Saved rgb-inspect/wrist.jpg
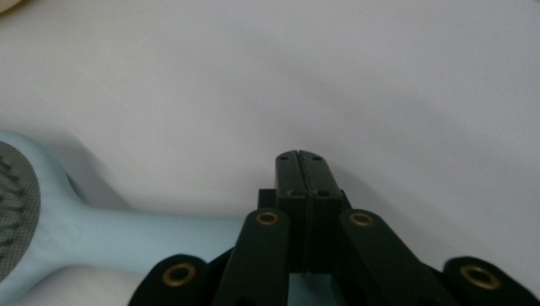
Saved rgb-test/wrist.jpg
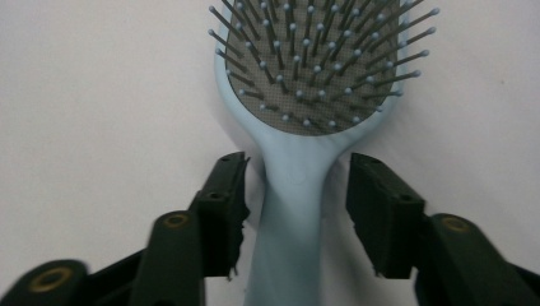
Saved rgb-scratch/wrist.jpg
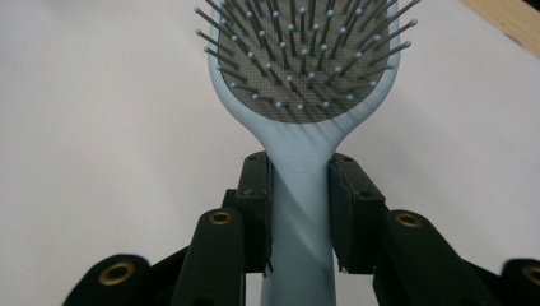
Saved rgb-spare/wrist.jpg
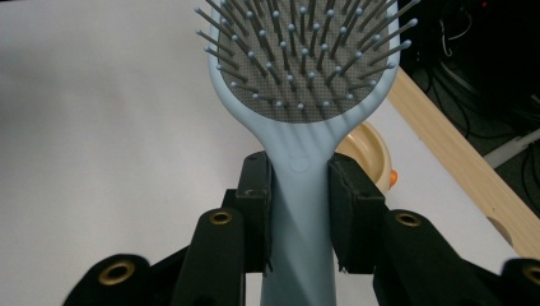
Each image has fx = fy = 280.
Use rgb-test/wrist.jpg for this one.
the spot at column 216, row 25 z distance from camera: 123 millimeters
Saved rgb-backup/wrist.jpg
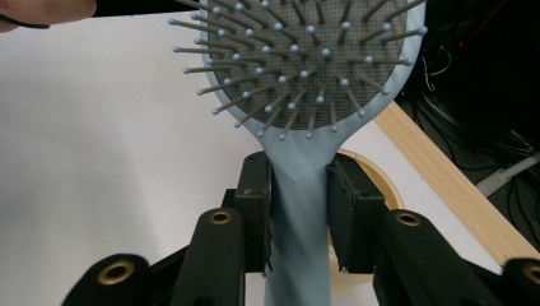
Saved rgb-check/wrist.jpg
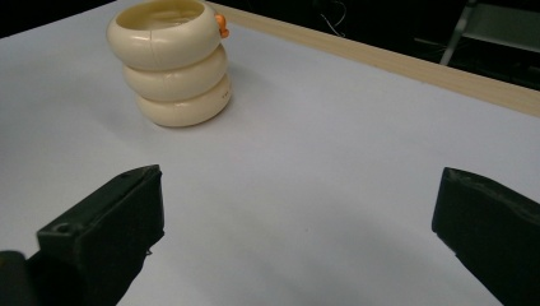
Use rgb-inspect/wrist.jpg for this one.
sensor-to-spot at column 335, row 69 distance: 146 millimeters
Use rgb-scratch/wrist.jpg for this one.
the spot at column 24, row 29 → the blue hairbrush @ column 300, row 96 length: 334 millimeters
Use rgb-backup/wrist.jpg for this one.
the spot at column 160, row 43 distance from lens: 393 millimeters
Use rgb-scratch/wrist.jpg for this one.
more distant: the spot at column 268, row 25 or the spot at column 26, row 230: The spot at column 26, row 230
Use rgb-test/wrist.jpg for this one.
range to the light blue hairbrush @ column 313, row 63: 81 millimeters
